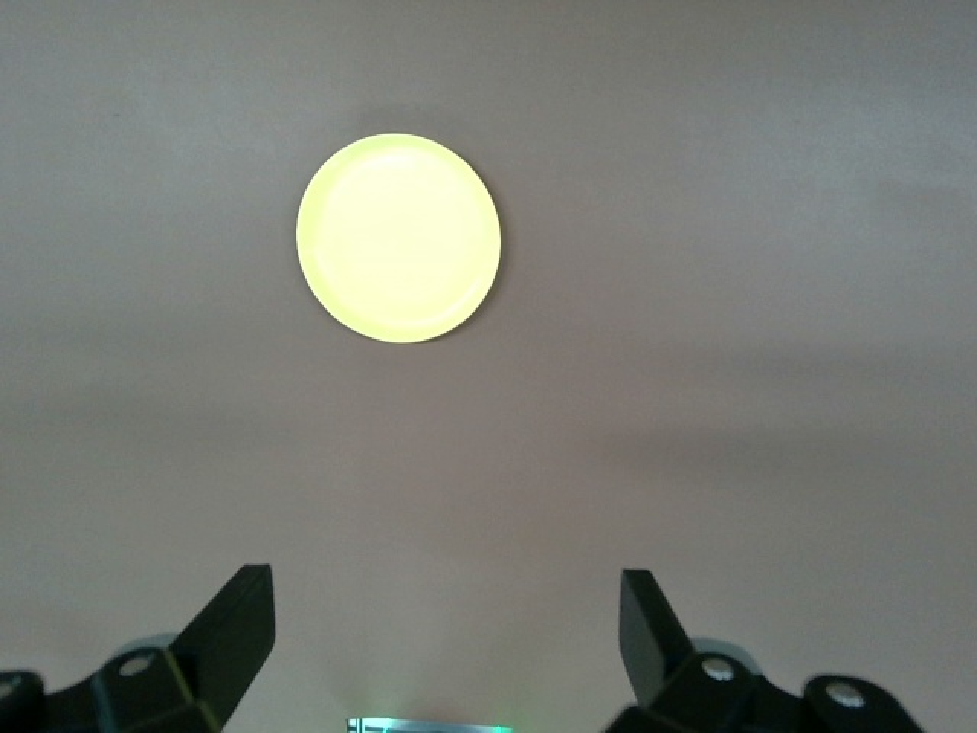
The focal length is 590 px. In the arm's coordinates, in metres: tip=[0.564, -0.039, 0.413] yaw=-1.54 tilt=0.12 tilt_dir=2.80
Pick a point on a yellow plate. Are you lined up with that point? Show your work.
Yellow plate: pixel (399, 237)
Where the gripper would land: (495, 333)
Gap right in the picture: about -0.087 m
Gap up in the picture: about 0.091 m
Picture right, in the arm's axes = (cos(yaw), sin(yaw)) = (cos(-1.54), sin(-1.54)) = (0.031, -1.000)
Picture up, in the arm's axes = (-sin(yaw), cos(yaw)) = (1.000, 0.031)
Move = gap right * picture right + gap up * picture up = -0.087 * (0.031, -1.000) + 0.091 * (1.000, 0.031) = (0.088, 0.090) m
Target = tip + move = (0.564, -0.039) + (0.088, 0.090) = (0.652, 0.051) m
Length of the move = sqrt(0.088^2 + 0.090^2) = 0.126 m
Lined up (within 0.02 m)? 0.126 >= 0.02, so no
